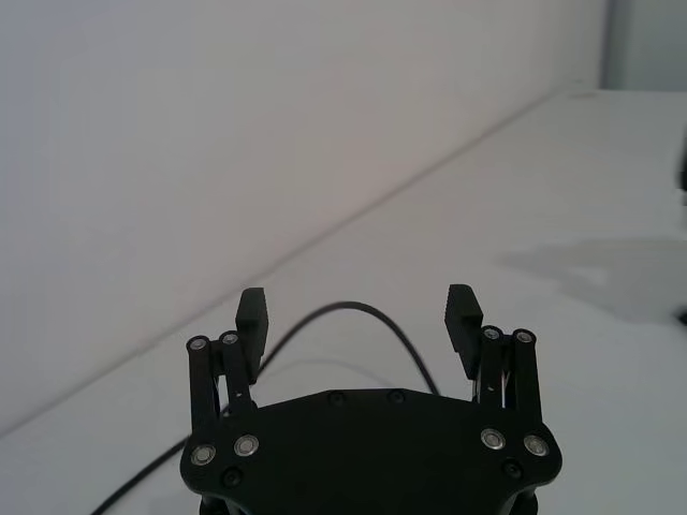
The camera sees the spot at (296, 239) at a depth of 0.498 m.
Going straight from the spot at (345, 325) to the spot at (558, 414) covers 0.196 m.
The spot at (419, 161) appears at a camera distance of 0.600 m.
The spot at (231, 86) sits 0.384 m from the camera.
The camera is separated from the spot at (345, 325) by 0.411 m.
